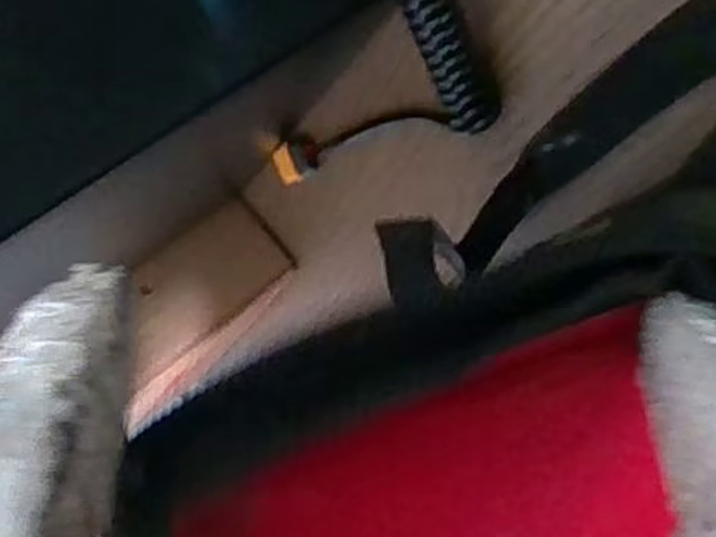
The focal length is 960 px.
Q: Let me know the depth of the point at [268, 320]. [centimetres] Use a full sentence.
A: Relative to the camera, the point at [268, 320] sits at a depth of 67 centimetres.
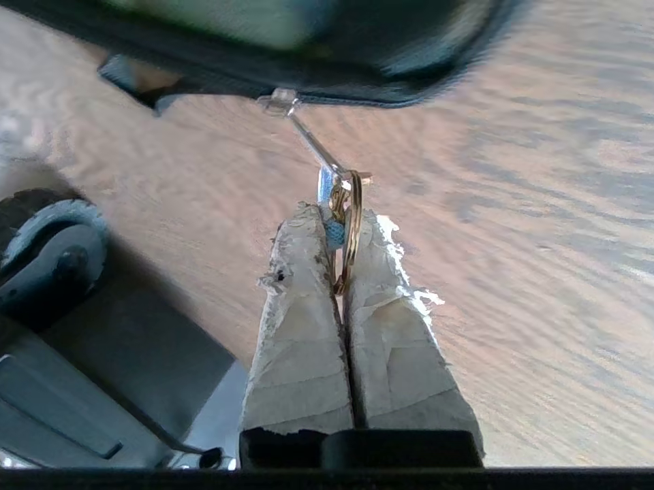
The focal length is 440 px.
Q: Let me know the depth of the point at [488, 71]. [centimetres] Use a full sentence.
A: Relative to the camera, the point at [488, 71] sits at a depth of 26 centimetres.
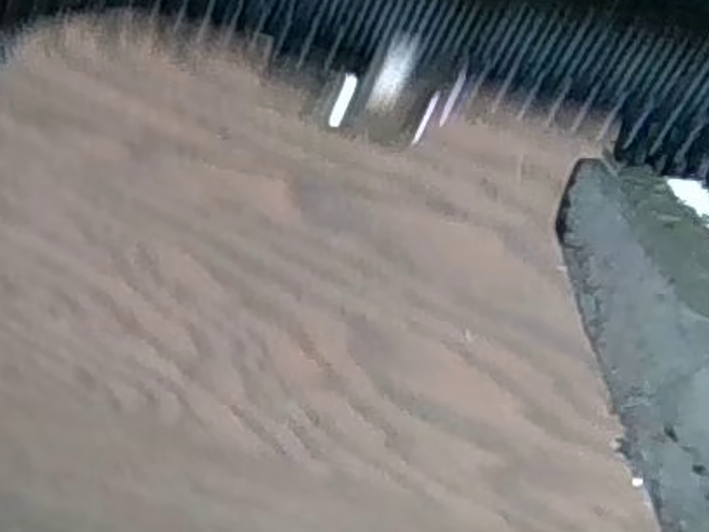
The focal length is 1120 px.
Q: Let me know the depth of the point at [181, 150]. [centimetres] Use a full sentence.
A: Relative to the camera, the point at [181, 150] sits at a depth of 30 centimetres.
